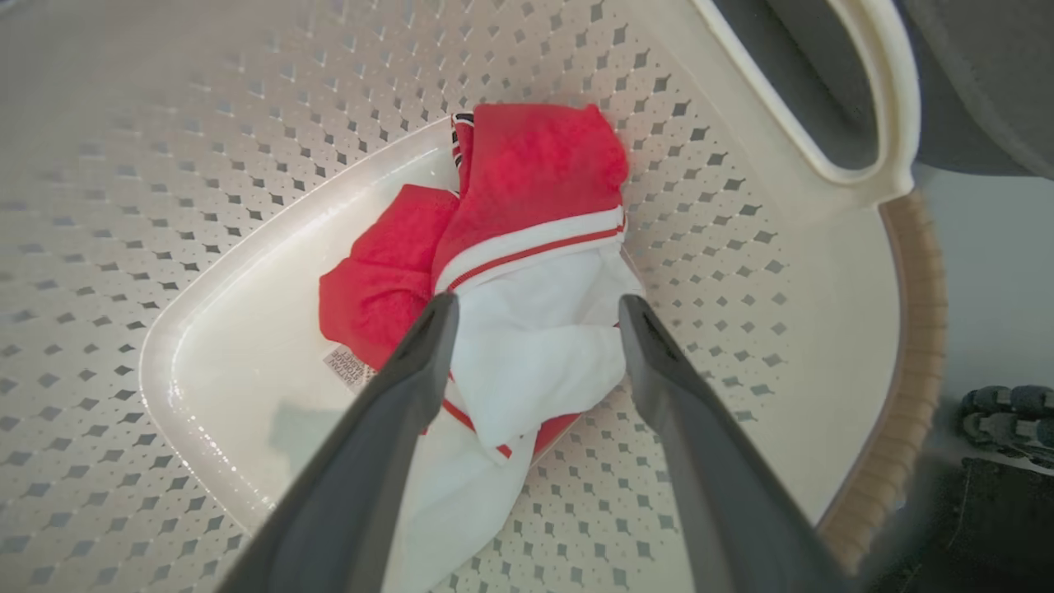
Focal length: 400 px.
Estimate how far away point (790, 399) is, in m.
0.156
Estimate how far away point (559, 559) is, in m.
0.179
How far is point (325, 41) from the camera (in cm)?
13.4
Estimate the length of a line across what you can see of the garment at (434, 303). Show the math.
True span ~ 14.2 cm
Edge pixels: (357, 241), (575, 417)
Apparent span = sqrt((575 - 357)**2 + (417 - 241)**2) = 280 px
